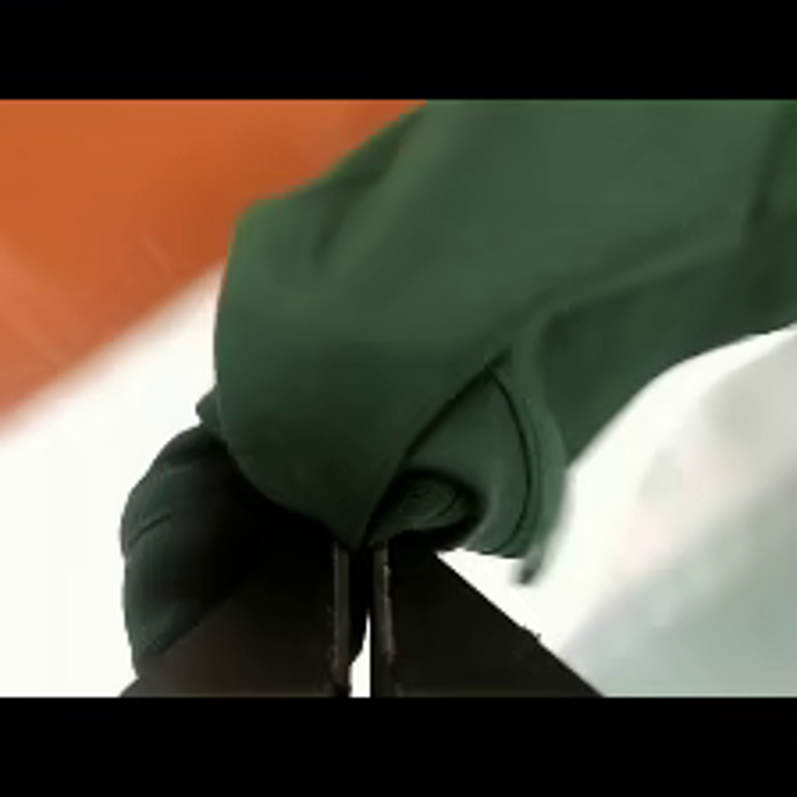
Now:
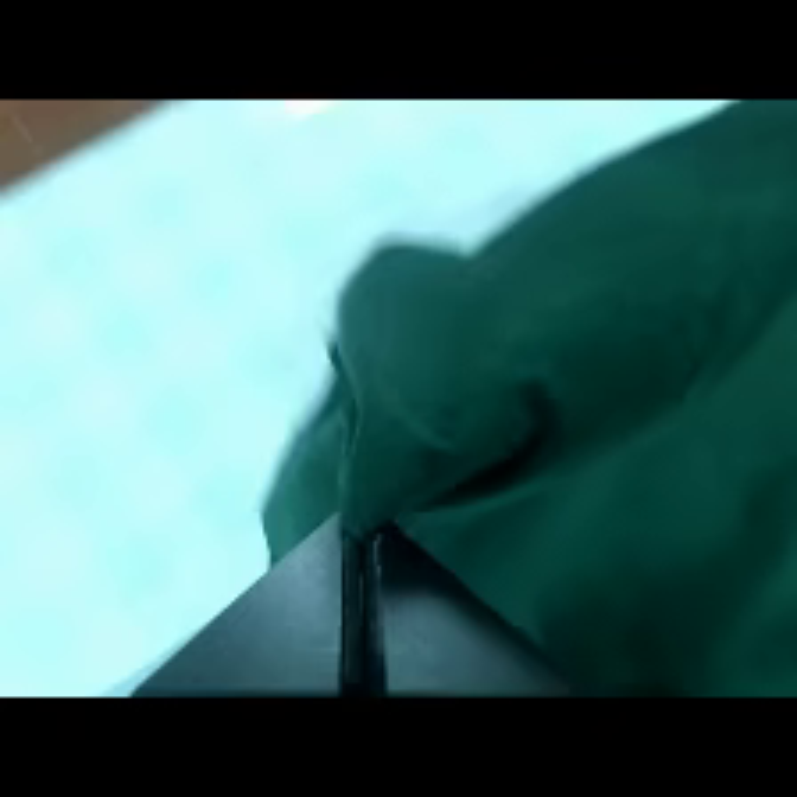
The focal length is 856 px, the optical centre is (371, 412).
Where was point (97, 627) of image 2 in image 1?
out of view
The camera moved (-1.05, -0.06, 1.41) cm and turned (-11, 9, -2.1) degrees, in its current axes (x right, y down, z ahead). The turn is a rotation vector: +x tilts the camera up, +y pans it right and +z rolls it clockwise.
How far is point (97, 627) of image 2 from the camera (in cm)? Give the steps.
In image 1: out of view, so can't triangulate
Estimated depth ≈ 58.0 cm
